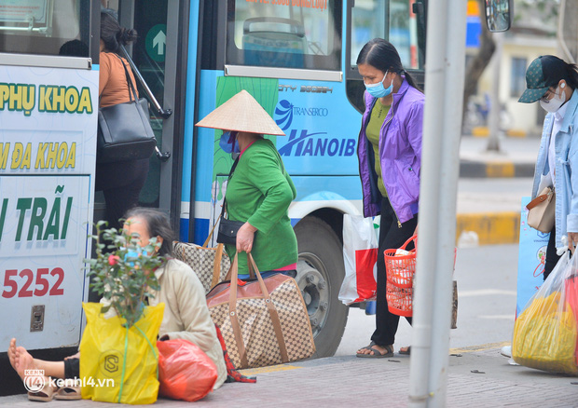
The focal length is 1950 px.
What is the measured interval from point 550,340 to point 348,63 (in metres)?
3.14

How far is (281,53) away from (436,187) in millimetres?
4671

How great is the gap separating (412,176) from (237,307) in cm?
148

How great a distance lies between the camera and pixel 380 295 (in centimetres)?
1208

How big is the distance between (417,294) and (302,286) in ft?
16.0

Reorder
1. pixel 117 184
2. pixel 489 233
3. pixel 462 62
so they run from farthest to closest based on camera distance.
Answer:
pixel 489 233 > pixel 117 184 > pixel 462 62

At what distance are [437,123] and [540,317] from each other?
3.28m

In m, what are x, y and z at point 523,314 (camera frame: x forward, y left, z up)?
(11.09, -1.34, -0.63)

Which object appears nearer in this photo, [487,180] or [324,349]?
[324,349]

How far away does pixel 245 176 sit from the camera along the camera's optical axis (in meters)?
11.1

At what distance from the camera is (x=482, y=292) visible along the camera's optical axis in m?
20.2

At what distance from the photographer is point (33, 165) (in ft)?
32.5

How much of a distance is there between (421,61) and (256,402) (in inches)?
241

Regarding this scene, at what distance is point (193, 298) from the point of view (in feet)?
30.8

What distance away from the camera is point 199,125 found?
1096 centimetres

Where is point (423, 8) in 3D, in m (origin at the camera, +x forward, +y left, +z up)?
(14.68, -1.02, 1.47)

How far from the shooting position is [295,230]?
1273 cm

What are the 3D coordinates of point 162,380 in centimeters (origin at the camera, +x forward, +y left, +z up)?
(912, 59, -83)

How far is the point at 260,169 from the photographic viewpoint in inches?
429

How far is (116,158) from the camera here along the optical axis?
1095 cm

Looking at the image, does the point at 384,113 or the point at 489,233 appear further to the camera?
the point at 489,233

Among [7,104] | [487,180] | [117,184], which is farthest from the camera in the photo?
[487,180]

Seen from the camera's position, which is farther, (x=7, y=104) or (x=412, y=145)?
(x=412, y=145)
